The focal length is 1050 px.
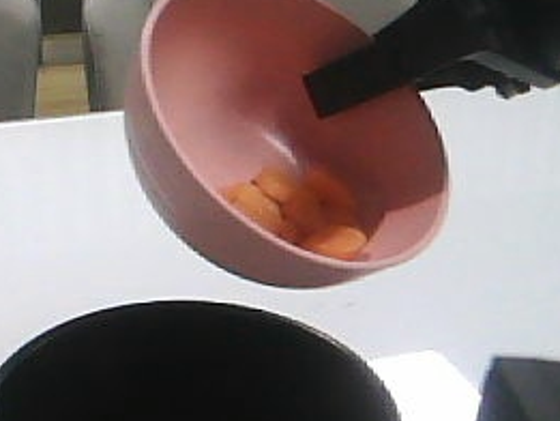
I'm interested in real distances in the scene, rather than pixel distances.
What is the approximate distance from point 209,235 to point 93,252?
390 mm

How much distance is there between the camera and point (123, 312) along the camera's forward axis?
1.611ft

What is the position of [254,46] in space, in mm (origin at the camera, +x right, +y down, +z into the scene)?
(-10, -67, 430)

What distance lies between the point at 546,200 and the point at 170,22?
520 mm

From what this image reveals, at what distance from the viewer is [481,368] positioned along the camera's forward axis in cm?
63.5

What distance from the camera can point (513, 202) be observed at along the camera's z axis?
0.848m

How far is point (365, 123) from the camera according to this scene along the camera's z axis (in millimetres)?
427

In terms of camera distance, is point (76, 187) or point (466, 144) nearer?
point (76, 187)

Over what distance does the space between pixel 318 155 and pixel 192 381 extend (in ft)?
0.457

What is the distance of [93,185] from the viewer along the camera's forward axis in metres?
0.825

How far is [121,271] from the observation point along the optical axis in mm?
708

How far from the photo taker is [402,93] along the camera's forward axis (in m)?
0.418

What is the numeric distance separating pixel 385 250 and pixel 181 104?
0.100m

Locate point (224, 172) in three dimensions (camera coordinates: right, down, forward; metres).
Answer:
(-0.022, -0.015, 0.419)

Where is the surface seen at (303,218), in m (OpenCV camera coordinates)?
(0.009, 0.003, 0.413)

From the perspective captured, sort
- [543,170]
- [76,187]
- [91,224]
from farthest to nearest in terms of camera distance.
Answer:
[543,170]
[76,187]
[91,224]

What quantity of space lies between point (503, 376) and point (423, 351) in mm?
540

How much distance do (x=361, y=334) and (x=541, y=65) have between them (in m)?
0.300

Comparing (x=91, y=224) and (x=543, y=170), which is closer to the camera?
(x=91, y=224)

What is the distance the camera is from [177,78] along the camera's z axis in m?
0.414

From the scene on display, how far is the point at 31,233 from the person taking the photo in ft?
2.458

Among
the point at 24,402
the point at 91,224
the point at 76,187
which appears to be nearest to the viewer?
the point at 24,402
